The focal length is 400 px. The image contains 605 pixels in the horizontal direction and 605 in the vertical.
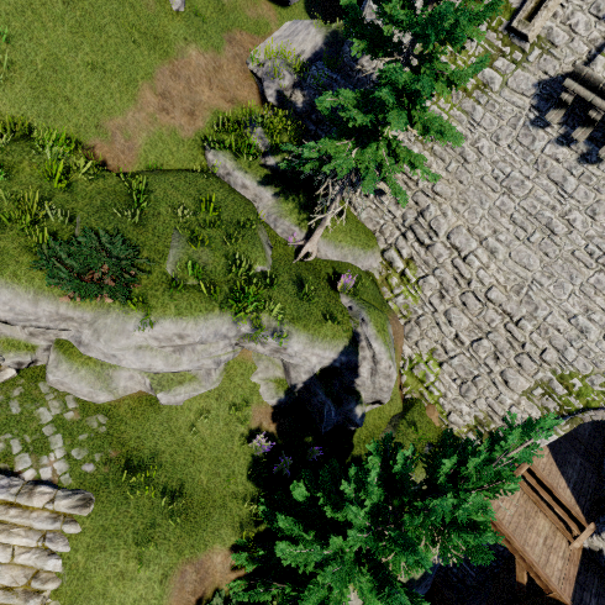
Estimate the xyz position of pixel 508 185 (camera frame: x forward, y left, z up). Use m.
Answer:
(11.80, -6.33, 3.57)

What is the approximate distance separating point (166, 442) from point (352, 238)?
8535 mm

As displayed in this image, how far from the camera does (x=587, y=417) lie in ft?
37.6

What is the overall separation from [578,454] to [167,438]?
1483 centimetres

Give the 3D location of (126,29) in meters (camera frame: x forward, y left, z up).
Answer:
(13.23, 5.64, 8.84)

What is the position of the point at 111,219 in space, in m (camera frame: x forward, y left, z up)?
(10.56, 4.90, 2.15)

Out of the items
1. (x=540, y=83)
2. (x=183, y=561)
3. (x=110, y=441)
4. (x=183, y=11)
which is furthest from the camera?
(x=183, y=11)

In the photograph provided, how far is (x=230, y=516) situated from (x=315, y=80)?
1459cm

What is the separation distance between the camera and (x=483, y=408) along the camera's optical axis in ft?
43.4

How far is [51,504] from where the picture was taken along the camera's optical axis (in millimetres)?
8321

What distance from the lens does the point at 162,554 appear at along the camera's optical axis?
8518 mm

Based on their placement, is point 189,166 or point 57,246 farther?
point 189,166

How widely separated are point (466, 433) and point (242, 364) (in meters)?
8.47

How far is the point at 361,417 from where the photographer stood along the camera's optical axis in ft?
38.7

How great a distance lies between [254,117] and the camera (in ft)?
48.1

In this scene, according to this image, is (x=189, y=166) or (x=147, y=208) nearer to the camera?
(x=147, y=208)

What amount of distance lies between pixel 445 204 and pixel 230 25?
11929 millimetres

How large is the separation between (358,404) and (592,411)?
701cm

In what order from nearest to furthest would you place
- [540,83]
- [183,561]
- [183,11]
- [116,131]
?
[183,561] < [540,83] < [116,131] < [183,11]

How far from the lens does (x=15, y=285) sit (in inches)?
340

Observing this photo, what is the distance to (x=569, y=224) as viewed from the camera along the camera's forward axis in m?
10.9

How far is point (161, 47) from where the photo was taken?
14062mm
